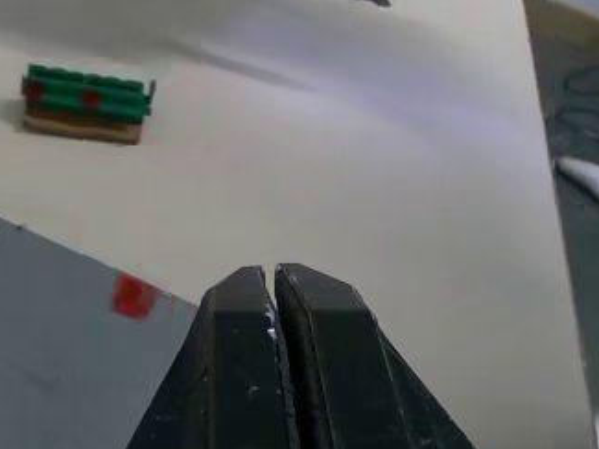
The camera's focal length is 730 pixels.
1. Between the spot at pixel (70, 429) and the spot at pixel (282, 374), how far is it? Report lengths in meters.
Approx. 0.077m.
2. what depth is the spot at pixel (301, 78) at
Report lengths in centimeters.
Approx. 31.3cm.
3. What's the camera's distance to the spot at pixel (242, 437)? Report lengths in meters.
Approx. 0.061m.
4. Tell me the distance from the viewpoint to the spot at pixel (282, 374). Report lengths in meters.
Approx. 0.069m.
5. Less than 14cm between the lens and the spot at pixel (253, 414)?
Yes.
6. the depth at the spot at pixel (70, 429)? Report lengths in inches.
Approx. 5.1in.
